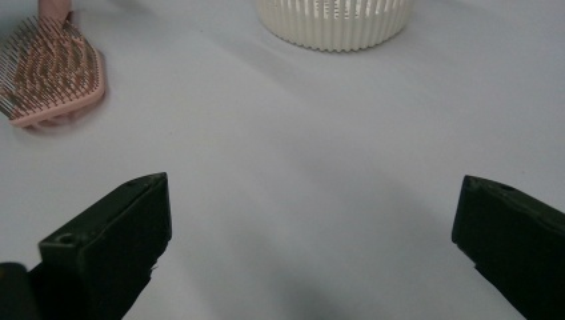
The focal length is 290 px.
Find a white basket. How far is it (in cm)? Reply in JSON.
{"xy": [365, 22], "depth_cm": 22.4}
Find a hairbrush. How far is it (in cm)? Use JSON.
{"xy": [52, 76], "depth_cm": 24.8}
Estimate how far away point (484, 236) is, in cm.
7.7
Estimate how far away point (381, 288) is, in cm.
13.7
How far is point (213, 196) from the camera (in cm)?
17.7
